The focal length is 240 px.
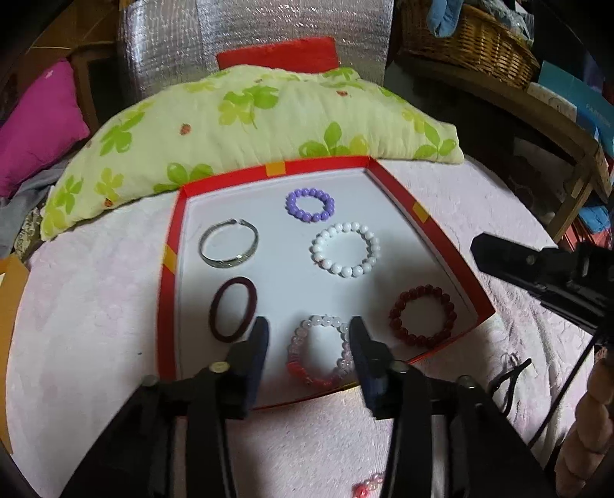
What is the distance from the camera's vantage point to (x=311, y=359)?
16.1 cm

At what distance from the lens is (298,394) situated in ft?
0.473

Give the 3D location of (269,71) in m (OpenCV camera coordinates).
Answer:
(-0.091, -0.465, 0.426)

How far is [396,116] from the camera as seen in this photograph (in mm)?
329

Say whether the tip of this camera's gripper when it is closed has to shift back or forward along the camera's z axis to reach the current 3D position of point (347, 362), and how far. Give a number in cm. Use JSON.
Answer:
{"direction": "forward", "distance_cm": 2.8}

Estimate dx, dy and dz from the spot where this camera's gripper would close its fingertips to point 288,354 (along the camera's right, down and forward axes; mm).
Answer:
(-13, 32, 31)

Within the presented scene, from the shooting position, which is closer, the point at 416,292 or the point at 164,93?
the point at 416,292

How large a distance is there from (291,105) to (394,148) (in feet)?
0.616

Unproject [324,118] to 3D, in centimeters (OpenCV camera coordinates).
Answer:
(2.7, -21.9, 30.8)

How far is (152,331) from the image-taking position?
17.1 centimetres

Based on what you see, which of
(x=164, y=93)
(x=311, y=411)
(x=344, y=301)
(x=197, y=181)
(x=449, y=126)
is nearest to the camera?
(x=311, y=411)

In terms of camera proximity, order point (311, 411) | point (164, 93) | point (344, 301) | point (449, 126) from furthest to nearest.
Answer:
point (449, 126), point (164, 93), point (344, 301), point (311, 411)

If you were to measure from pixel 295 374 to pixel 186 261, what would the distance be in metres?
0.150

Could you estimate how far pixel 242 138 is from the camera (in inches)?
11.62

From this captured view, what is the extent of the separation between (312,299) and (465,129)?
99.0 cm

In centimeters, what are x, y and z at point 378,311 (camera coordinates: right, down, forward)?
(6.0, 4.0, 18.6)

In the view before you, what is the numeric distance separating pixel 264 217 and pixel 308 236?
5.5 cm

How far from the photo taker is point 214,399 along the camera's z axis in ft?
0.198

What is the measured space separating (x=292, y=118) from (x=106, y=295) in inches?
13.37

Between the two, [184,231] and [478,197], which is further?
[478,197]

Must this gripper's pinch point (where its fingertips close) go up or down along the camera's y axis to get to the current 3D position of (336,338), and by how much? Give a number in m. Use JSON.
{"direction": "down", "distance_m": 0.022}

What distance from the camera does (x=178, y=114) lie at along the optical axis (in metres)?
0.270

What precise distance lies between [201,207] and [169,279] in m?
0.117

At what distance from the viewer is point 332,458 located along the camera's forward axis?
0.117 meters

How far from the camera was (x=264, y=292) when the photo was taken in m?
0.195

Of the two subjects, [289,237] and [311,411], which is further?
[289,237]

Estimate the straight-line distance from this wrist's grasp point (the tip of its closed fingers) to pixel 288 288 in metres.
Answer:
0.070
